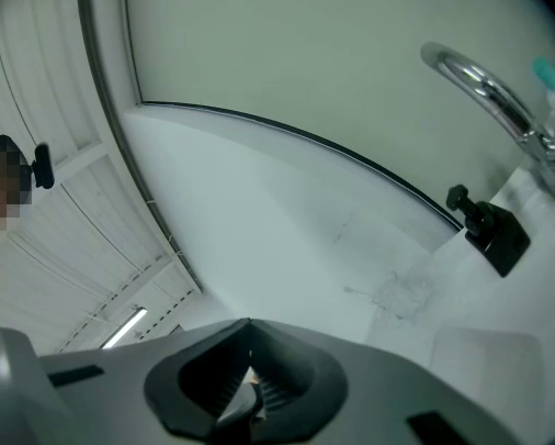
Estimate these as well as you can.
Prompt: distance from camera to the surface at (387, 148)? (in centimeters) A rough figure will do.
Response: approx. 38 cm

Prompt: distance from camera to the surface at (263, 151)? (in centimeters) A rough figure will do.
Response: approx. 42 cm

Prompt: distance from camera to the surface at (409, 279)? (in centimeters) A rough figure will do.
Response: approx. 32 cm

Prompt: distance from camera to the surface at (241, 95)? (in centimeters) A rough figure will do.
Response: approx. 51 cm

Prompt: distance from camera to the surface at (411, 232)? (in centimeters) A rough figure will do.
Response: approx. 31 cm

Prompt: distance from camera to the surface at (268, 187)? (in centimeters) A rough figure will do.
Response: approx. 47 cm

